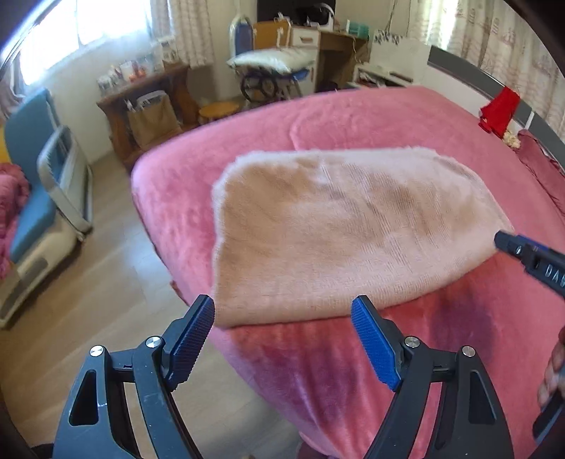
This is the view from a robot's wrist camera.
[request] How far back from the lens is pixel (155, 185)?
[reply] 34.9 cm
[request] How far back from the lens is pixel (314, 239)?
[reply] 25.0 cm
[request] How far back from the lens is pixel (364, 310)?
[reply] 9.9 cm
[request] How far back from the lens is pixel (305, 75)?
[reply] 97.8 cm
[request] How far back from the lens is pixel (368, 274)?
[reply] 22.8 cm
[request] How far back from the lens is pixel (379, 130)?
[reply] 46.2 cm
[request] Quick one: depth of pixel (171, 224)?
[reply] 30.5 cm
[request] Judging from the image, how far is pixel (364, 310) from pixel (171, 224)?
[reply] 30.3 cm
